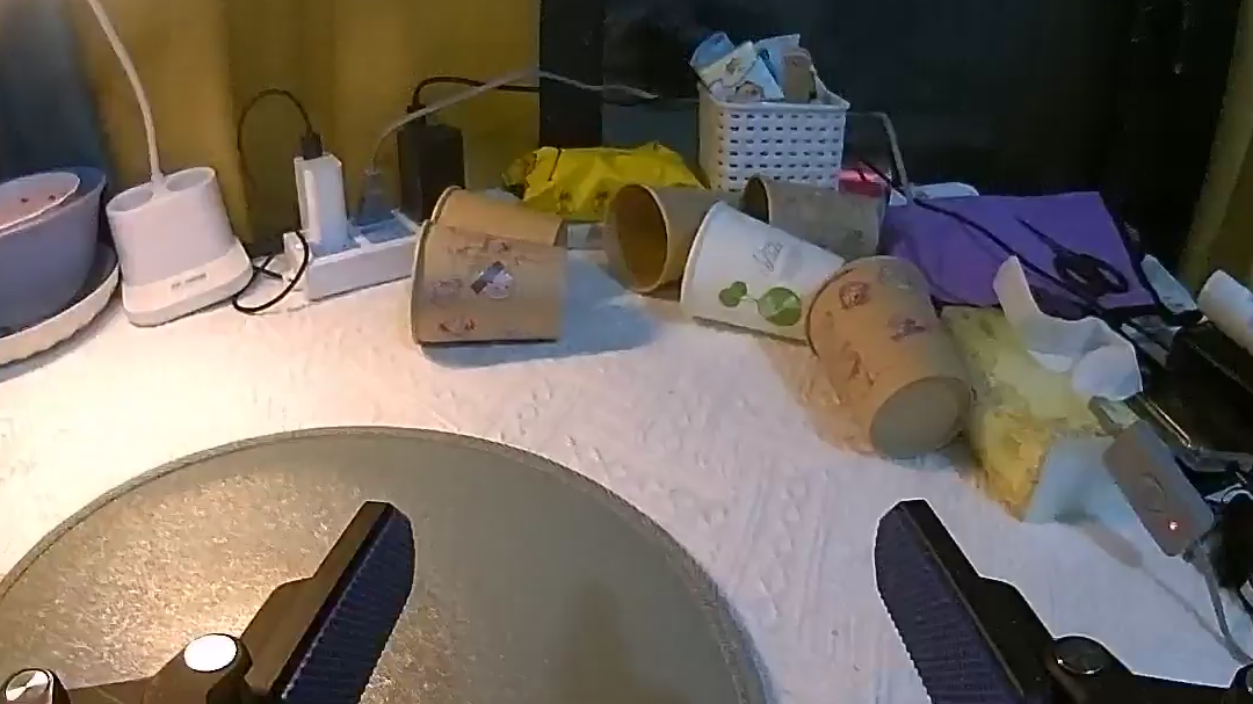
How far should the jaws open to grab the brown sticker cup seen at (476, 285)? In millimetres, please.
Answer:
That'd be about 82 millimetres.
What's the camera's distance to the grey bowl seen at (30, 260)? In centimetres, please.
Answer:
Roughly 33.4 centimetres from the viewpoint.
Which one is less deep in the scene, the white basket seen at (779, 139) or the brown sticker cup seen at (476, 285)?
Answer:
the brown sticker cup
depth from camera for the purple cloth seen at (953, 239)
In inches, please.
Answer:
The purple cloth seen at (953, 239) sits about 18.4 inches away.
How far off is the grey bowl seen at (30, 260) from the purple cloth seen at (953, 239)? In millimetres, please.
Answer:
Just about 625 millimetres.
